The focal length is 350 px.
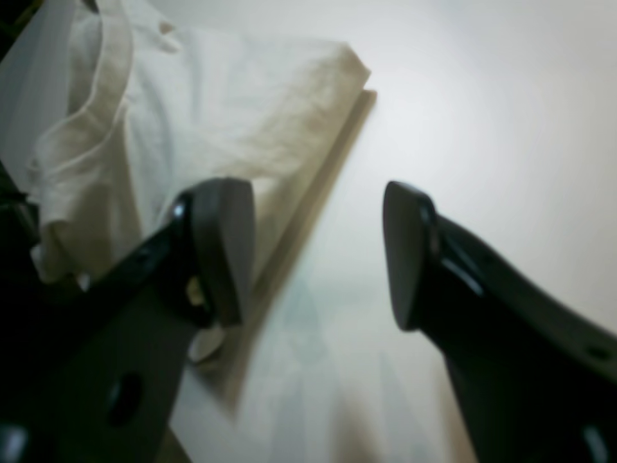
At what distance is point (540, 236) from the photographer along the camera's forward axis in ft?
0.561

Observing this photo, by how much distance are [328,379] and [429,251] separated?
0.453 ft

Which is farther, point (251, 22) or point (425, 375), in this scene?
point (251, 22)

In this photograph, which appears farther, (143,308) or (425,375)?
(425,375)

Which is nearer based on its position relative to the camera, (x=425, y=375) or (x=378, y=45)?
(x=425, y=375)

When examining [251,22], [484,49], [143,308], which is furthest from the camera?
[251,22]

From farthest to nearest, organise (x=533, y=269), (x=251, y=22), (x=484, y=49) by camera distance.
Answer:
(x=251, y=22) → (x=484, y=49) → (x=533, y=269)

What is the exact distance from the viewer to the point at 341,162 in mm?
229

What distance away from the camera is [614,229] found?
15.9 centimetres

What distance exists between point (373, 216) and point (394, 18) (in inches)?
5.79

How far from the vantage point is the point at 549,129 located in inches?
7.24

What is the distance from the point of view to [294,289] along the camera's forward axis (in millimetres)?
217

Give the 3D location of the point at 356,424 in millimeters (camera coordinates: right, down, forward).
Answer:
(25, 100, 181)

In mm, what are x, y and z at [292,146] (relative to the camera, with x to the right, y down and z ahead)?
(-9, -52, 216)

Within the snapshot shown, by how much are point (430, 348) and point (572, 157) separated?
12.1 centimetres

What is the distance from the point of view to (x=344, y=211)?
218 millimetres

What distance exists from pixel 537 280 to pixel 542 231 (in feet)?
0.082

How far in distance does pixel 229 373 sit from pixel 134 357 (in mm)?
164

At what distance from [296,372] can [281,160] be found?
12.5 cm

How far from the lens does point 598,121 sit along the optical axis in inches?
6.92

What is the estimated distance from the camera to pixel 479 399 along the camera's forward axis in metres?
0.072

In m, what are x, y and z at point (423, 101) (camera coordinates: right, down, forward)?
(0.072, -0.081, 0.218)

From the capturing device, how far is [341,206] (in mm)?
219
